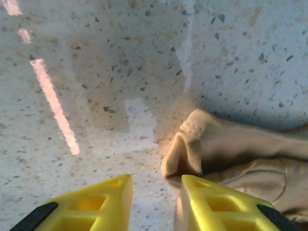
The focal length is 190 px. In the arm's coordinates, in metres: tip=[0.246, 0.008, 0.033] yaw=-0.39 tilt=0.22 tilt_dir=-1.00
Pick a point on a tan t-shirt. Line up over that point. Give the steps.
Tan t-shirt: pixel (231, 144)
Going straight down, the gripper lands at: (149, 149)
Gap right in the image ≈ 0.049 m
Gap up in the image ≈ 0.003 m
Image right, in the arm's axes = (cos(yaw), sin(yaw)) = (cos(-0.39), sin(-0.39)) = (0.925, -0.380)
Image up, in the arm's axes = (-sin(yaw), cos(yaw)) = (0.380, 0.925)
Move = gap right * image right + gap up * image up = 0.049 * (0.925, -0.380) + 0.003 * (0.380, 0.925) = (0.046, -0.016) m
Goal = tip + move = (0.246, 0.008) + (0.046, -0.016) = (0.292, -0.008) m
Length of the move = sqrt(0.046^2 + (-0.016)^2) = 0.049 m
Lined up before moving (within 0.02 m)? 0.049 >= 0.02, so no
